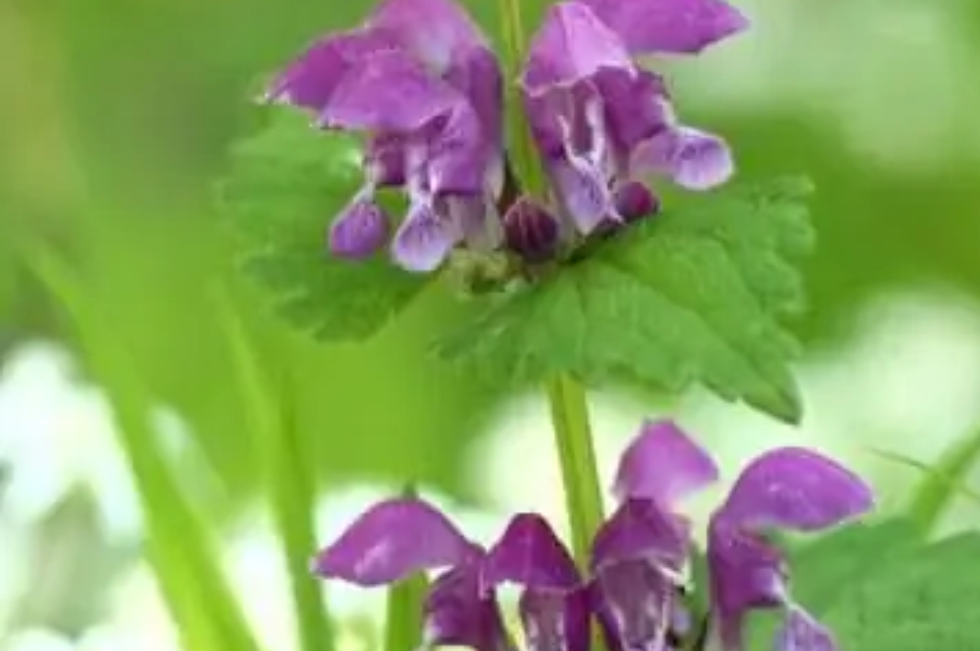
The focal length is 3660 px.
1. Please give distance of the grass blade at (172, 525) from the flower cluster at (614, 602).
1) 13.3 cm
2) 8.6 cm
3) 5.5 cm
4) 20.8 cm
2
